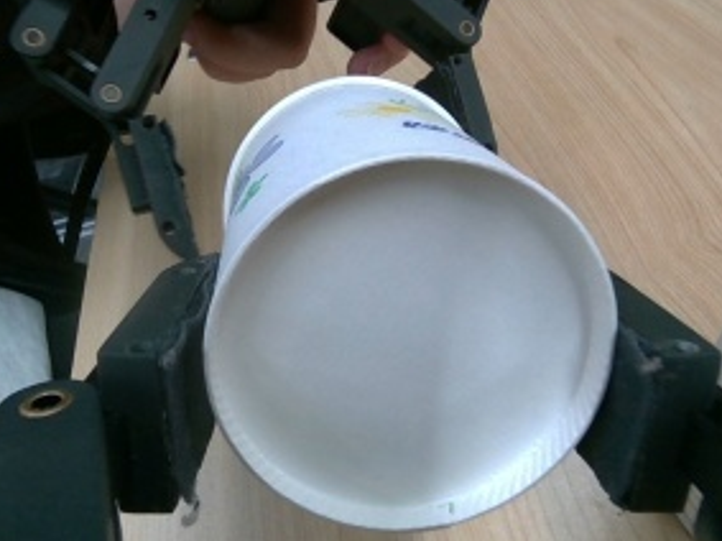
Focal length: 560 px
**Quick one: depth of point [695, 450] in m?**
0.073 m

**What's farther from the viewpoint: point [343, 21] or point [62, 358]?**
Point [62, 358]

**I'm wondering how far point [368, 59] is from point [633, 151]. (Unit: m)**
0.172 m

**Which is nearest the camera out of point [368, 59] and point [633, 151]?**
Point [368, 59]

